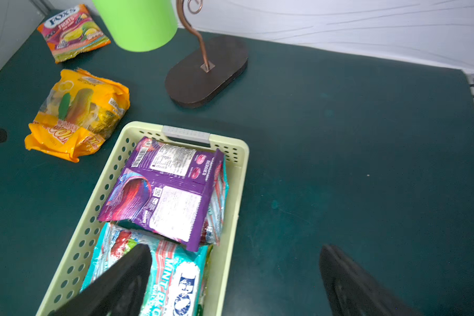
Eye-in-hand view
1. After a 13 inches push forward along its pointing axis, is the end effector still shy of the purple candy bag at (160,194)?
No.
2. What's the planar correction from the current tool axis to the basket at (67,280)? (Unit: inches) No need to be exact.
left by 9 and down by 6
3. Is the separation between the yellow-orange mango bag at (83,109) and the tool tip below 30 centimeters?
No.
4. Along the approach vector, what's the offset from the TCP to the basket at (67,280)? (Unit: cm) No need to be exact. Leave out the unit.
7
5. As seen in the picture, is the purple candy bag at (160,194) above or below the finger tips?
Above.
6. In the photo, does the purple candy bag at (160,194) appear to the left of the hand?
Yes.
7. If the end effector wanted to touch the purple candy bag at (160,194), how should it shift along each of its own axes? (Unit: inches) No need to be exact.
left by 4, down by 3 and forward by 6
